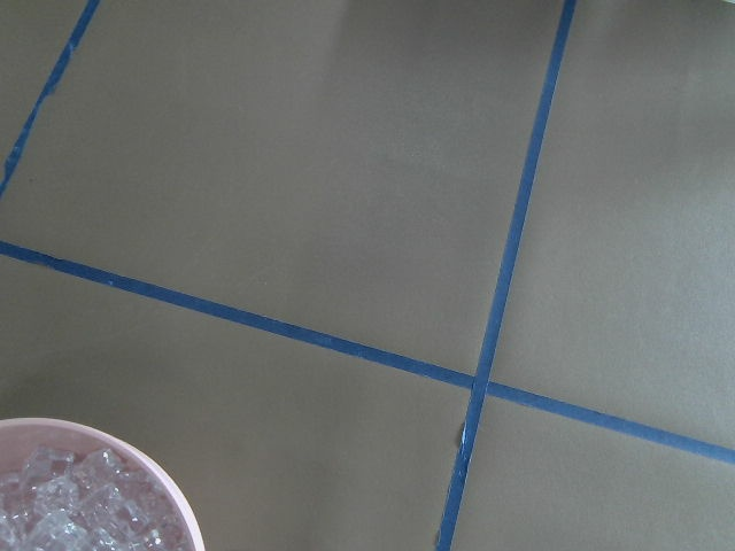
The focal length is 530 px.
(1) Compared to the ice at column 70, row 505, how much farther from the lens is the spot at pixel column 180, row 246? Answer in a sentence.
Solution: The spot at pixel column 180, row 246 sits deeper in the scene than the ice at column 70, row 505, by 9.0 centimetres.
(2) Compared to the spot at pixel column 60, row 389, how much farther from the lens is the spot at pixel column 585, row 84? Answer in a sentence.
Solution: The spot at pixel column 585, row 84 sits deeper in the scene than the spot at pixel column 60, row 389, by 8.0 centimetres.
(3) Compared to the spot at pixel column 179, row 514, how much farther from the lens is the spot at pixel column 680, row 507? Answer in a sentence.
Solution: The spot at pixel column 680, row 507 sits deeper in the scene than the spot at pixel column 179, row 514, by 10.2 centimetres.
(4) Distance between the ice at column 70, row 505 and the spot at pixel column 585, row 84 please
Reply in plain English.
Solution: Straight-line distance, the ice at column 70, row 505 to the spot at pixel column 585, row 84: 50.0 centimetres.
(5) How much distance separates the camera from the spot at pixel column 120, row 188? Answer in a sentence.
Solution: By my estimate, the spot at pixel column 120, row 188 is 42.0 centimetres from the camera.
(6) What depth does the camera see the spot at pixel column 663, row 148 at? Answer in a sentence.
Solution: By my estimate, the spot at pixel column 663, row 148 is 45.0 centimetres from the camera.
